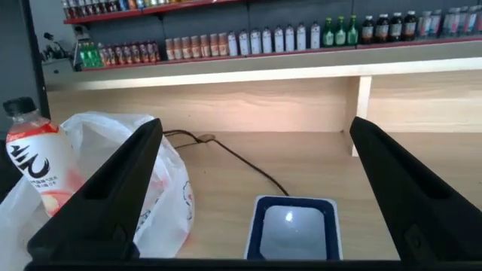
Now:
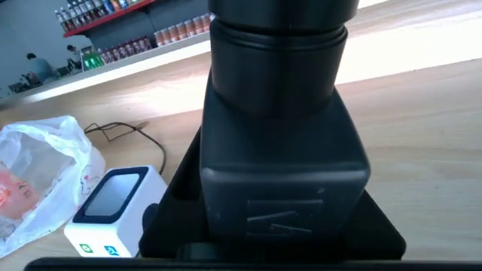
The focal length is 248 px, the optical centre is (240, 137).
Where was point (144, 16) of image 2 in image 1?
[157, 21]
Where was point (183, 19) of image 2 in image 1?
[199, 33]
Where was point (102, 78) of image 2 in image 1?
[197, 79]
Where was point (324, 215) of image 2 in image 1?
out of view
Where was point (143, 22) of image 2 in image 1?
[153, 27]
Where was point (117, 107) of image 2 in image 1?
[175, 111]
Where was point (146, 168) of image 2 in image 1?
[328, 204]
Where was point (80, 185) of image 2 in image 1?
[187, 206]
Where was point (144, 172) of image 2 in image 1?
[330, 209]
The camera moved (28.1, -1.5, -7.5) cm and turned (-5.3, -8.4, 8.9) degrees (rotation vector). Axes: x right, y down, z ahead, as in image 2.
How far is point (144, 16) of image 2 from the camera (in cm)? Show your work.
In image 1: (157, 21)
Lens distortion: small
Corrected for the turn = (157, 21) rotated by (5.3, 8.4, -8.9) degrees = (174, 9)
Parallax in x = 174 - 144 = 30 px
Pixels from centre = 174 - 240 = -66 px
Depth = (focal length * move right - pixels from centre * move ahead) / parallax = (248 * 28.1 - (-66) * (-7.5)) / 30 = (6968.8 - 495) / 30 = 6473.8 / 30 = 215.8 cm
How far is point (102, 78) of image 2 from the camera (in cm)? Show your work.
In image 1: (197, 79)
Lens distortion: small
Corrected for the turn = (197, 79) rotated by (5.3, 8.4, -8.9) degrees = (223, 60)
Parallax in x = 223 - 102 = 121 px
Pixels from centre = 223 - 240 = -17 px
Depth = (focal length * move right - pixels from centre * move ahead) / parallax = (248 * 28.1 - (-17) * (-7.5)) / 121 = (6968.8 - 127.5) / 121 = 6841.3 / 121 = 56.5 cm
